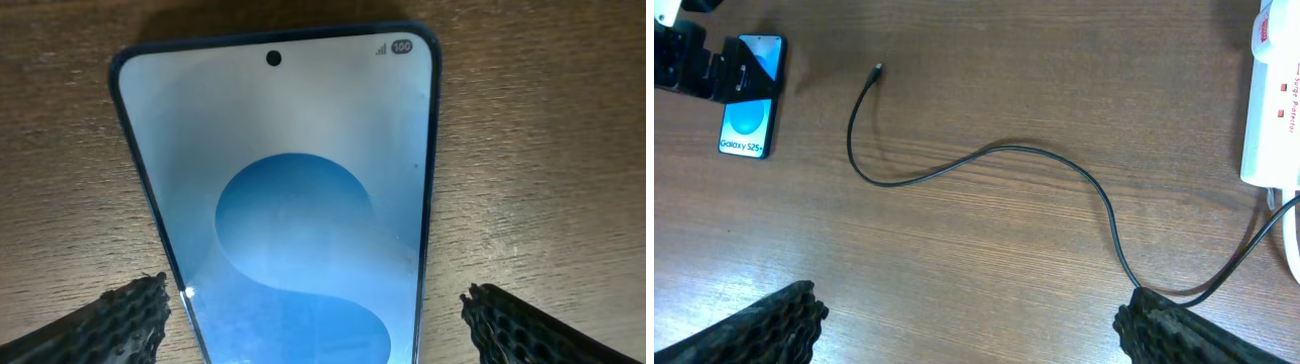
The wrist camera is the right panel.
The along-axis distance from the fingertips to the white socket near <1270, 96> works out to 8.4 in.
For a straight-on approach to the white socket near <1270, 96>, shift the end effector 9.9 in right and 0.8 in up.
